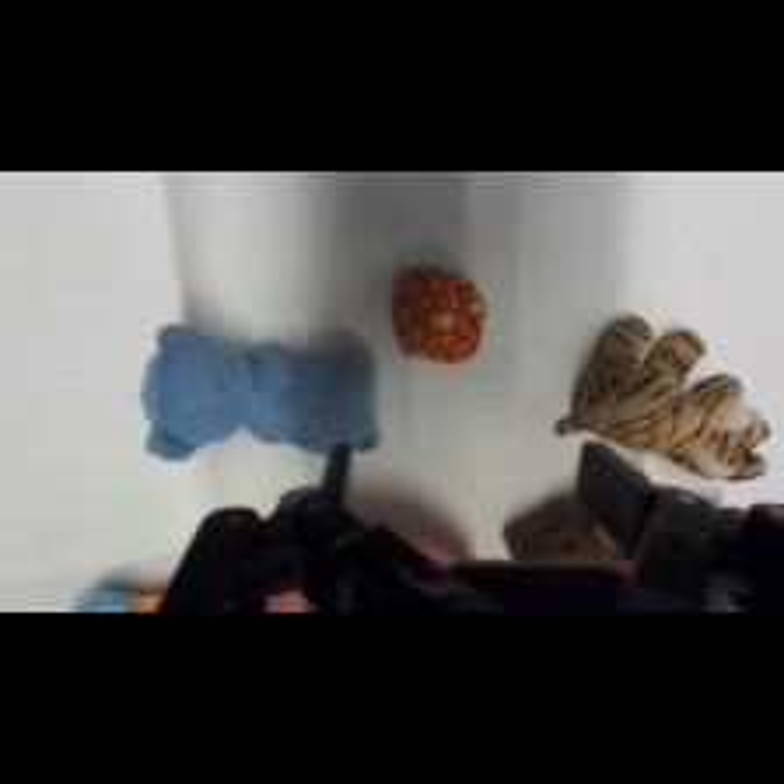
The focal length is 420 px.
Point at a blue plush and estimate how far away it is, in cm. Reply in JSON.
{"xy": [197, 393], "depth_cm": 25.5}
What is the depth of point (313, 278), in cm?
31.1
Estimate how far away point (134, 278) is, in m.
0.305
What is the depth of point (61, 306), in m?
0.306
